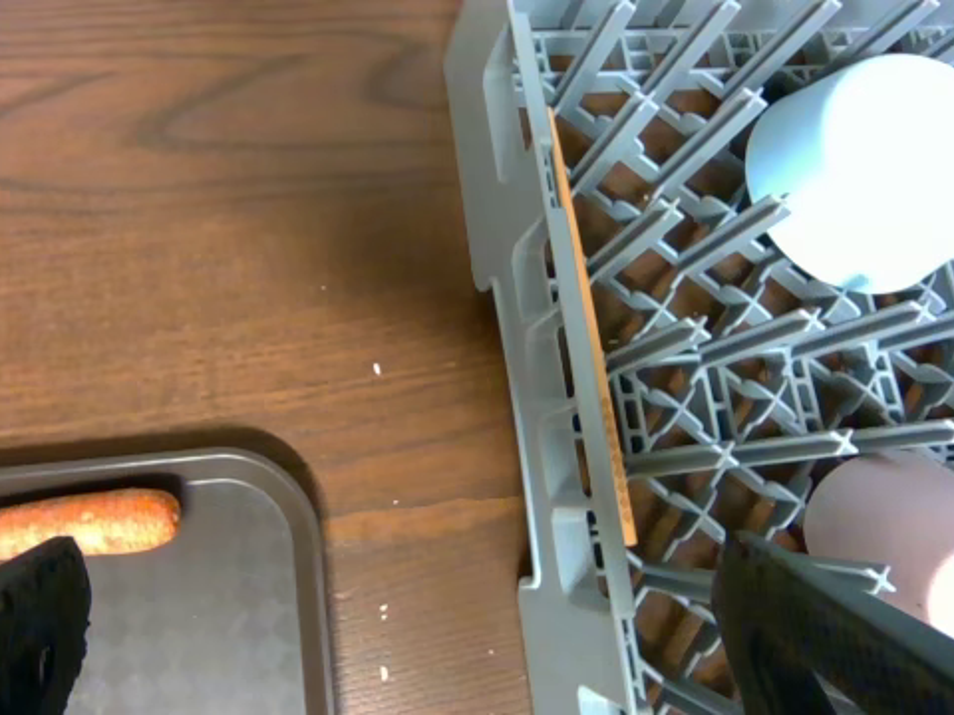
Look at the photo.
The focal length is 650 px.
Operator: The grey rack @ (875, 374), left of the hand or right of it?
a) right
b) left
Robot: a
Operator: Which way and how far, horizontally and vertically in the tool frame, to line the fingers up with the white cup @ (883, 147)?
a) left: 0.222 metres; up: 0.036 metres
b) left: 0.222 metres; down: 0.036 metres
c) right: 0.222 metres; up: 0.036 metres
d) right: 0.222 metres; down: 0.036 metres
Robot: c
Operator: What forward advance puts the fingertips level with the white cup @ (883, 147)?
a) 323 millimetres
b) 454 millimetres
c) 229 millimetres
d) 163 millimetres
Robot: c
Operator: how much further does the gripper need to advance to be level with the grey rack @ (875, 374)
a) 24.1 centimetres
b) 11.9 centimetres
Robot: a
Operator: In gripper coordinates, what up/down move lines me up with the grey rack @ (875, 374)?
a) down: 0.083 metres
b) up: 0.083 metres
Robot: a
